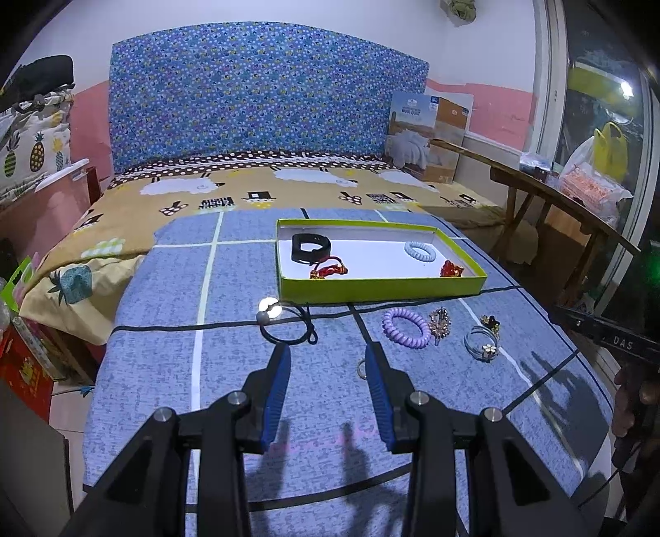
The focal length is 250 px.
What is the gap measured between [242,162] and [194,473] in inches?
50.19

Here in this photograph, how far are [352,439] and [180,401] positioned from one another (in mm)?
131

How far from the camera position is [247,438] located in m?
0.061

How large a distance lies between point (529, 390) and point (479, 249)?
0.339 metres

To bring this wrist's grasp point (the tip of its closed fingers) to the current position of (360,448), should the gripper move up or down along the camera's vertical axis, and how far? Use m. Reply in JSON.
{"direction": "down", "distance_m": 0.080}

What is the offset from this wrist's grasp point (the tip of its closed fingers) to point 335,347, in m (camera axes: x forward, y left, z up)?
(0.094, -0.008, -0.023)

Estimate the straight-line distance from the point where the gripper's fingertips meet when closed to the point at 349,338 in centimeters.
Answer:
10.9

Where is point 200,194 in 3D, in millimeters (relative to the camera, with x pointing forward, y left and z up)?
(716, 408, 290)

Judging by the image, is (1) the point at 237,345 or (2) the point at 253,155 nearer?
(1) the point at 237,345

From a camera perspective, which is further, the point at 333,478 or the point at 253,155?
the point at 253,155

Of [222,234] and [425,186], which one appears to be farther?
[425,186]

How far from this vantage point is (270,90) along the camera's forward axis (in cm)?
105.3

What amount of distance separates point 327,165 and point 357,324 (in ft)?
3.842

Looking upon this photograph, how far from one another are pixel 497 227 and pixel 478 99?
1002 mm

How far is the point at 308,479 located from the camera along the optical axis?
129mm

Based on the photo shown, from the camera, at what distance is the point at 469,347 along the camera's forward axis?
0.235m

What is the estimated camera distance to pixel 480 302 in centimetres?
30.6

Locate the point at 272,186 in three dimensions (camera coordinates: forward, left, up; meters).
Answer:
(0.827, 0.190, 0.337)

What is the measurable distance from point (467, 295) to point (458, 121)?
4.443 ft

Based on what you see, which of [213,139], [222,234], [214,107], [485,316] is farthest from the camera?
[213,139]

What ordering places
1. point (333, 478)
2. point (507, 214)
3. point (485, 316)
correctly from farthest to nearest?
point (507, 214) → point (485, 316) → point (333, 478)

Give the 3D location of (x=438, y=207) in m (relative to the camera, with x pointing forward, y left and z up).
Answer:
(0.878, -0.430, 0.292)

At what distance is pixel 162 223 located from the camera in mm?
513

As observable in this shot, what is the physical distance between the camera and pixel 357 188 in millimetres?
923

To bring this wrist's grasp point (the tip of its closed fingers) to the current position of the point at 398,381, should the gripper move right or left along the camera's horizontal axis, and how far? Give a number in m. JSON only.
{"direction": "right", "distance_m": 0.027}

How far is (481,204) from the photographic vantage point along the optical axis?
1.021 meters

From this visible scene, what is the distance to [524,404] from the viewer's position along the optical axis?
17.5cm
